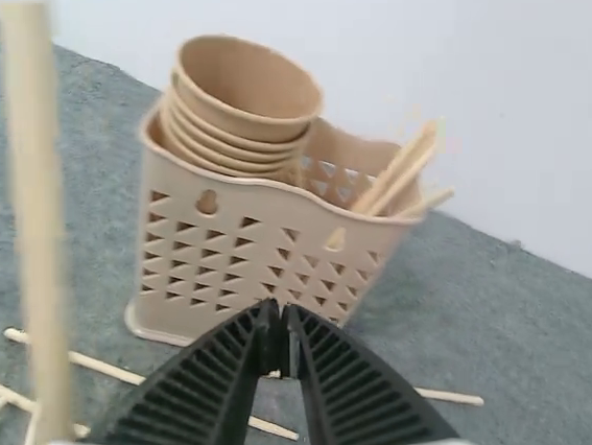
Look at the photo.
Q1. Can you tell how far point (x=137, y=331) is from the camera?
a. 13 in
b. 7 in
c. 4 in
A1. a.

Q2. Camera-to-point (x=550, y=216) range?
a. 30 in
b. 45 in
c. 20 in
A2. c.

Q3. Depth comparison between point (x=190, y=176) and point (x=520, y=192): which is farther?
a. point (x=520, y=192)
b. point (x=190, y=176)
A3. a.

